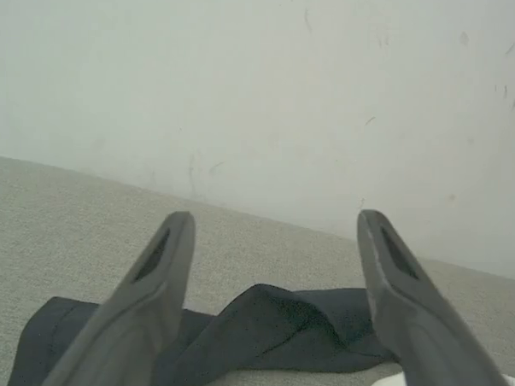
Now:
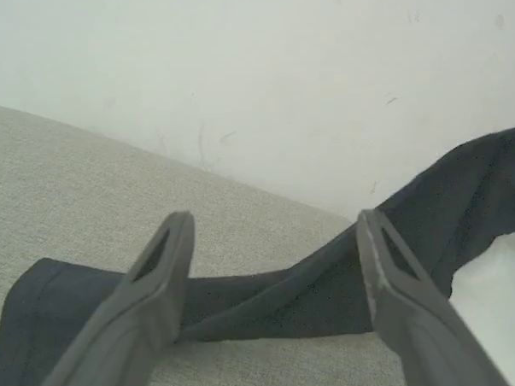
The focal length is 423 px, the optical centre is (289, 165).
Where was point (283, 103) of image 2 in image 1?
[268, 131]
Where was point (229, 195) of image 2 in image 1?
[223, 224]
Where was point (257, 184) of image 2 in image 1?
[249, 211]
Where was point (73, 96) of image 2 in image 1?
[65, 140]
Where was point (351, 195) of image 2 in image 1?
[340, 214]
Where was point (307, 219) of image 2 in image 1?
[300, 240]
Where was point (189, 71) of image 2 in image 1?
[175, 107]
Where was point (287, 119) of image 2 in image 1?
[273, 146]
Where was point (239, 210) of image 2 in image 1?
[234, 238]
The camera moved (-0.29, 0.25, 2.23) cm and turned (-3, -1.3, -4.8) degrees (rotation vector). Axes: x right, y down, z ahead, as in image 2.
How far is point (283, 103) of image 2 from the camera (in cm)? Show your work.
Same point in image 1: (268, 131)
Lens distortion: small
Corrected for the turn = (268, 131) rotated by (3, 1.3, 4.8) degrees = (281, 107)
Parallax in y = 107 - 103 = 4 px, too small to triangulate
Depth by eye: about 57.9 cm
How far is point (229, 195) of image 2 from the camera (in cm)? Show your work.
Same point in image 1: (223, 224)
Lens distortion: small
Corrected for the turn = (223, 224) rotated by (3, 1.3, 4.8) degrees = (229, 196)
Parallax in y = 196 - 195 = 1 px, too small to triangulate
Depth by eye: about 43.1 cm
